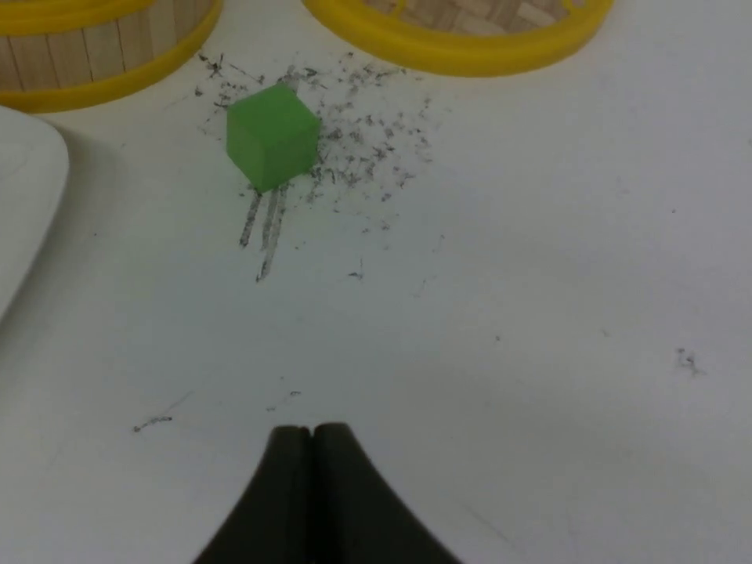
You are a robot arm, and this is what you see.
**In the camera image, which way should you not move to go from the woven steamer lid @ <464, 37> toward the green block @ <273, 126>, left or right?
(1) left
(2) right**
2

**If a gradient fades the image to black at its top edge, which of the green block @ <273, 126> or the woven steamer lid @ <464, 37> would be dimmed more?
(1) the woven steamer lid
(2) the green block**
1

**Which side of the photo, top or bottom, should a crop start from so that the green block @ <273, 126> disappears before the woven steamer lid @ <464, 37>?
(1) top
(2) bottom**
2

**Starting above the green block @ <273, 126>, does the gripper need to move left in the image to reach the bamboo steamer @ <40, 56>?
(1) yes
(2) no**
1

